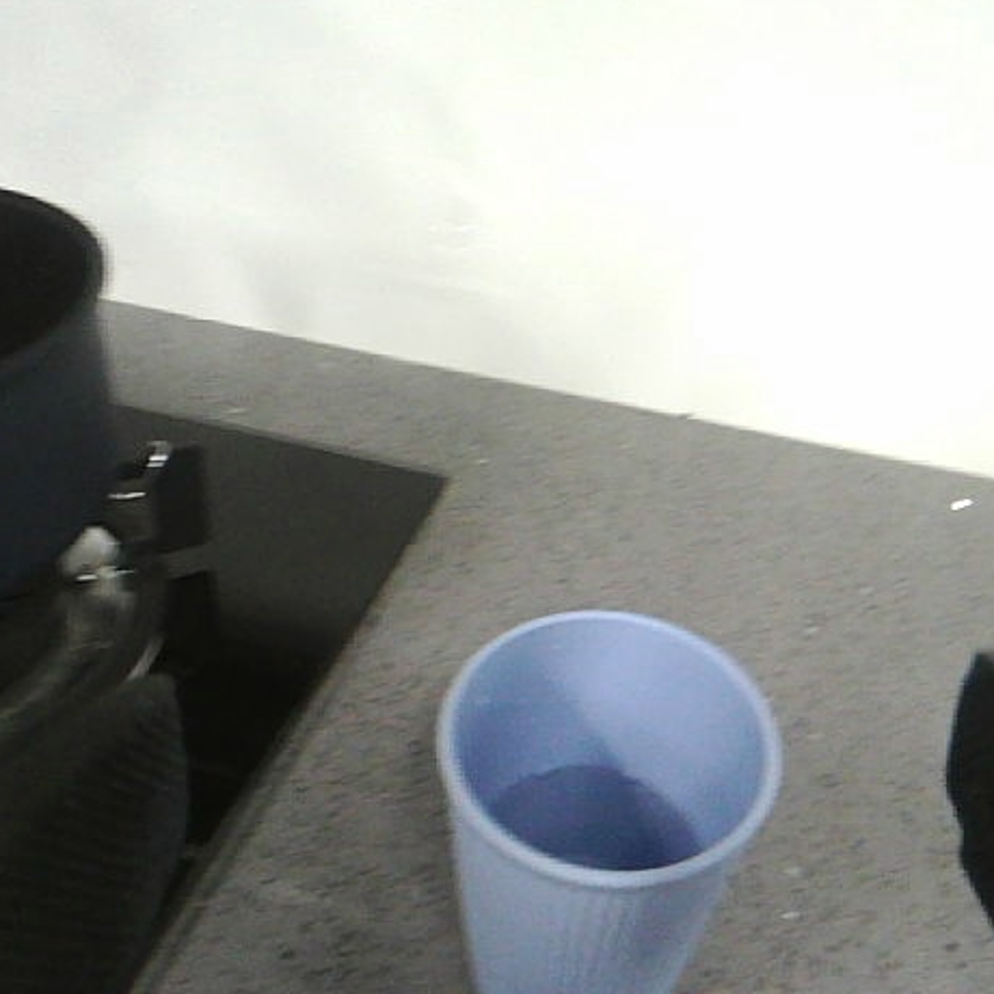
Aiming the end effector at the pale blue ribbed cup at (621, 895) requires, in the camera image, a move down.
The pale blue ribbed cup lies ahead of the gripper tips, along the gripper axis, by 8.5 cm.
